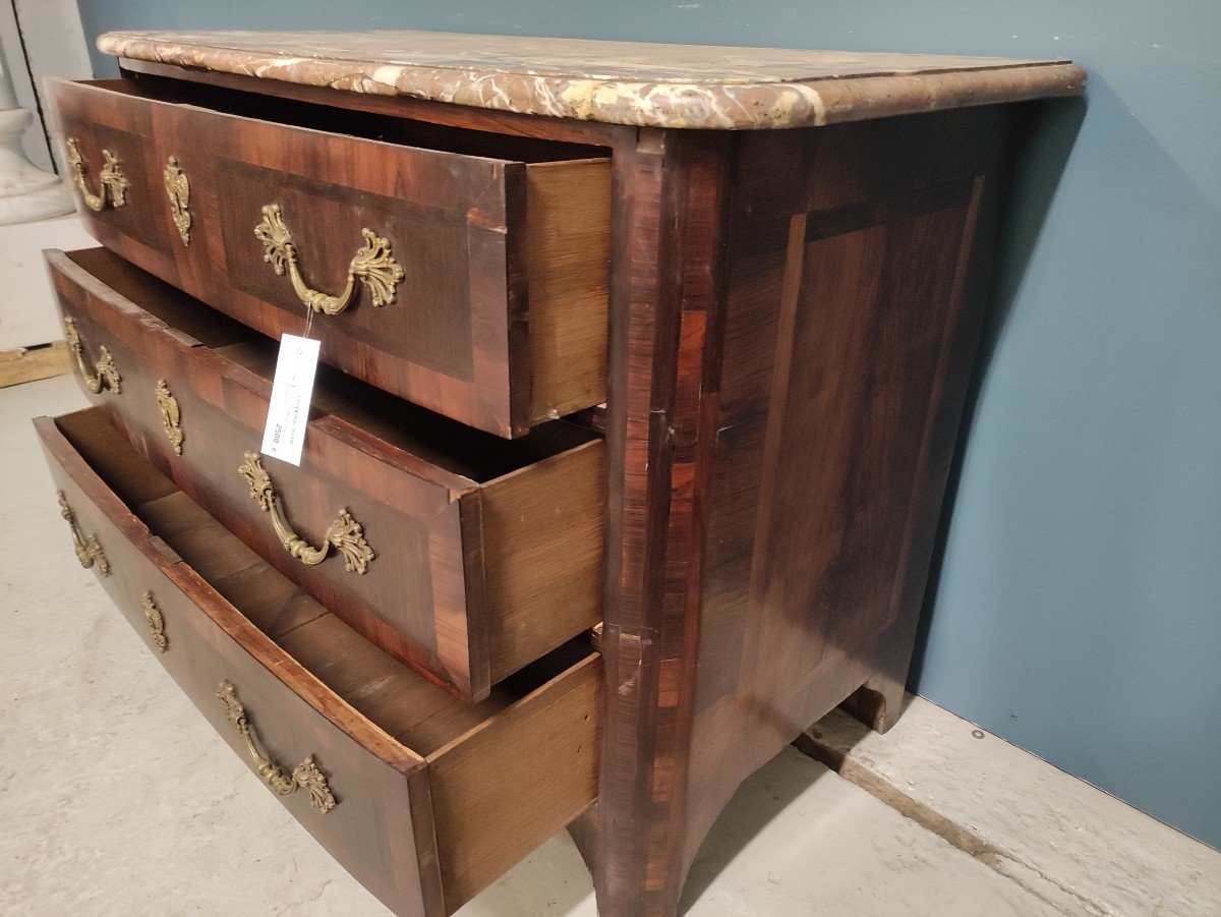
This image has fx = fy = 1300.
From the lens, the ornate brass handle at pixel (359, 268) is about 122.3 centimeters away.
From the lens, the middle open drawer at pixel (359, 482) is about 126.6 centimeters away.
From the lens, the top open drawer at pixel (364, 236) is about 120.7 centimeters away.
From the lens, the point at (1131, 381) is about 155.6 centimeters away.
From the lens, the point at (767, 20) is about 173.0 centimeters away.
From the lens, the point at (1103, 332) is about 156.5 centimeters away.
